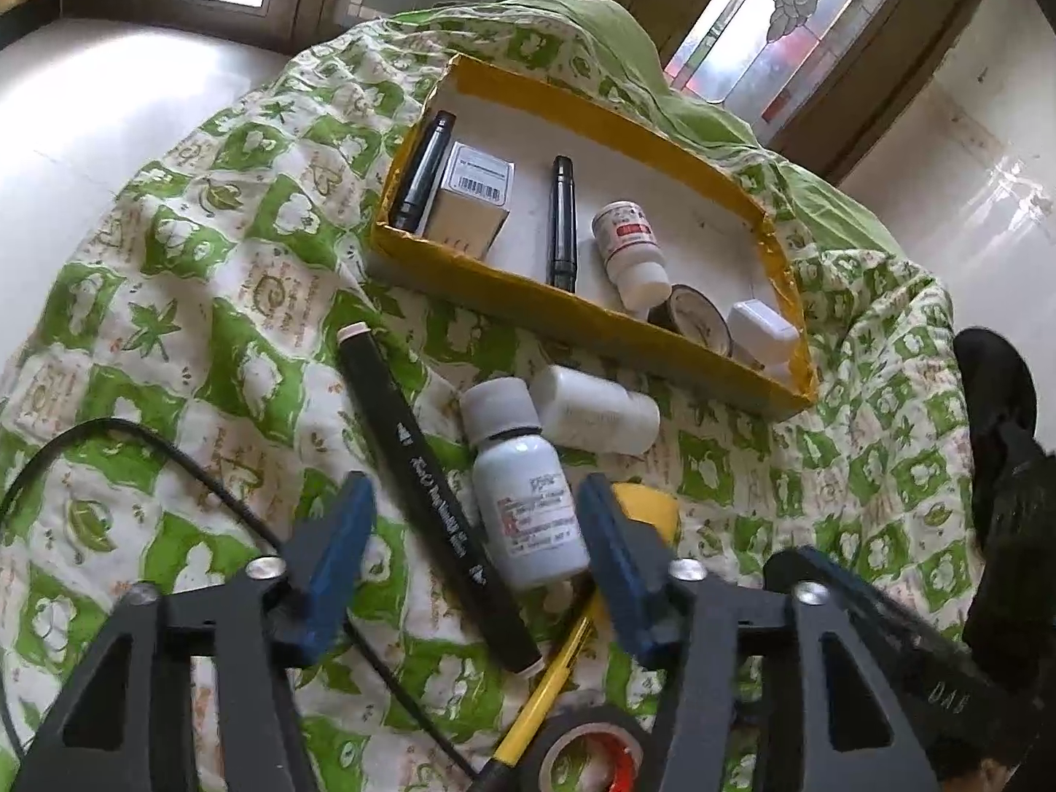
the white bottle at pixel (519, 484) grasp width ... 3.3 cm
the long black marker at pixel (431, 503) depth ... 14.7 cm
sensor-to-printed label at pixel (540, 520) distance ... 14.7 cm
